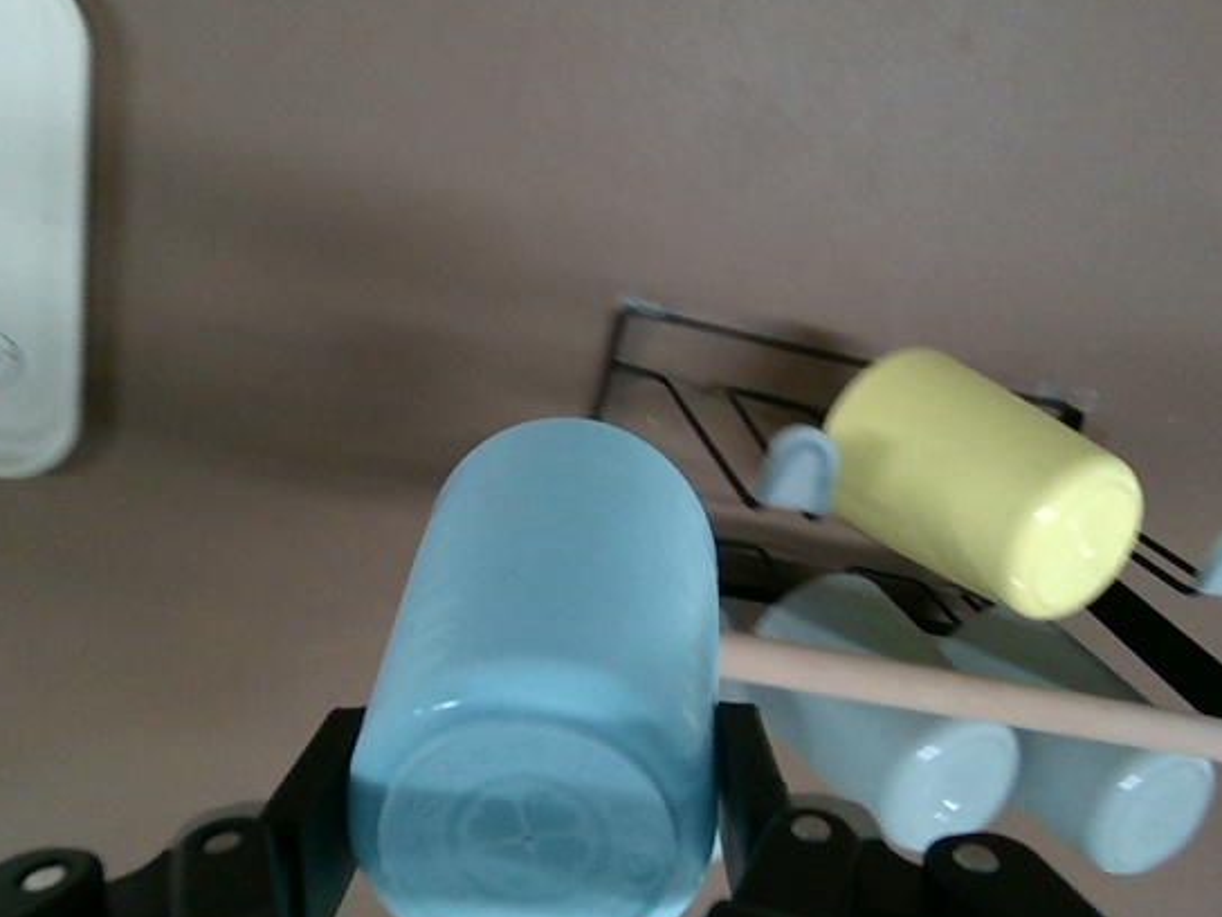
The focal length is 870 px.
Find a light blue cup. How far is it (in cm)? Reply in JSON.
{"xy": [535, 799], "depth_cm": 12.2}
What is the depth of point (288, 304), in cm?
38.4
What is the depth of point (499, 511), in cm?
16.1
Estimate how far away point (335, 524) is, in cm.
42.1
